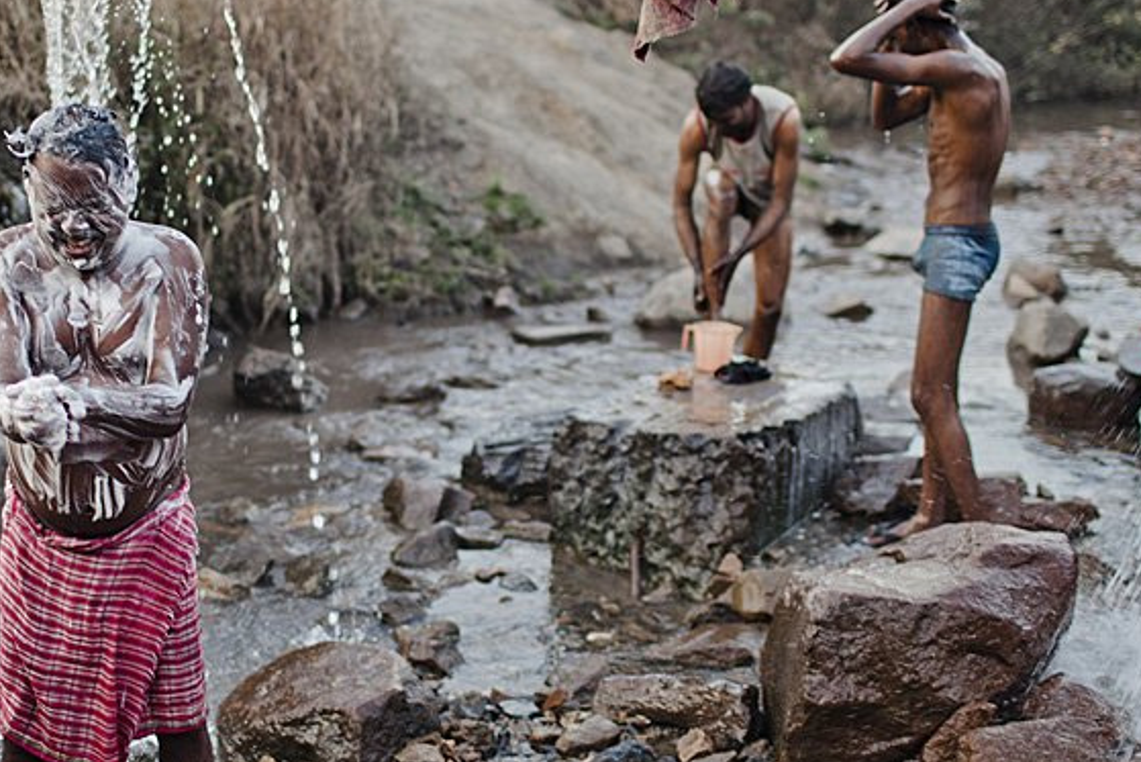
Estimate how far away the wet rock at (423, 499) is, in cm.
670.7
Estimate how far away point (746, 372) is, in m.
6.79
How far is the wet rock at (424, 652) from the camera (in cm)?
521.1
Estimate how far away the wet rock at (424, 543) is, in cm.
623.8
